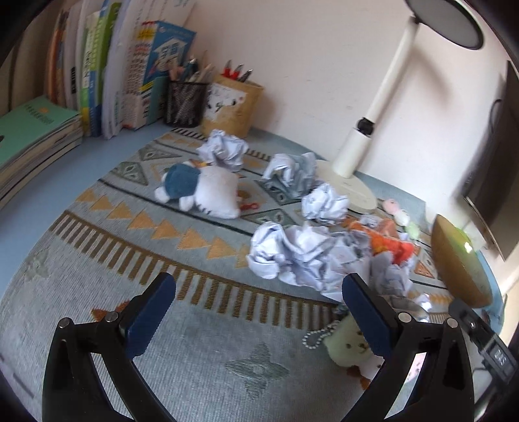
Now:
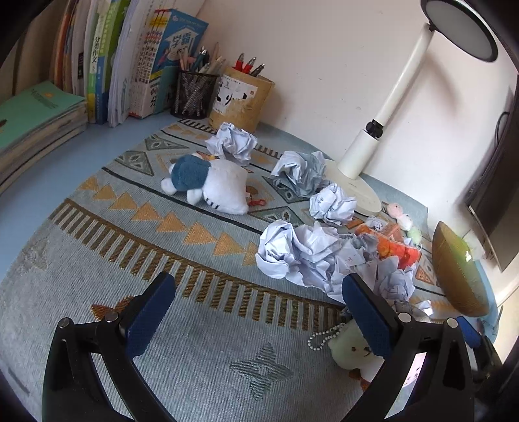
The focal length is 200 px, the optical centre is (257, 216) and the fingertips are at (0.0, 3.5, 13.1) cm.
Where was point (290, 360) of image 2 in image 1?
[285, 358]
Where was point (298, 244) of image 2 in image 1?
[288, 244]
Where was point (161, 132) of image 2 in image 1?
[154, 142]
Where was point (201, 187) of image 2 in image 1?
[193, 193]
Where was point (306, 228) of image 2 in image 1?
[296, 228]
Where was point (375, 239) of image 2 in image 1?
[366, 235]
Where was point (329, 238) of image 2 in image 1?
[319, 237]
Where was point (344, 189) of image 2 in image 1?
[337, 188]
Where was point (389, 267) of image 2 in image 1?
[383, 263]
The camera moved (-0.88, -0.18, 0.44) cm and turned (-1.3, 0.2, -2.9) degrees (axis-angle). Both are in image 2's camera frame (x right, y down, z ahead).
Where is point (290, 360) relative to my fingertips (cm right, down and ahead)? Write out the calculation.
Same point in image 1: (285, 358)
Lens distortion: too large to triangulate
Depth ≈ 11.4 cm
Right of the camera ≈ 2.4 cm
Down from the camera ≈ 10.2 cm
Offset = (right, down, depth) - fingertips = (2.4, 10.2, 11.4) - (0.0, 3.5, 13.1) = (2.4, 6.7, -1.7) cm
Between the fingers? no
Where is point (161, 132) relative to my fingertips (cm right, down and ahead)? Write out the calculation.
Same point in image 1: (154, 142)
Lens distortion: too large to triangulate
Depth ≈ 26.7 cm
Right of the camera ≈ -15.1 cm
Down from the camera ≈ -13.2 cm
Offset = (right, down, depth) - fingertips = (-15.1, -13.2, 26.7) - (0.0, 3.5, 13.1) = (-15.1, -16.7, 13.6) cm
Between the fingers? no
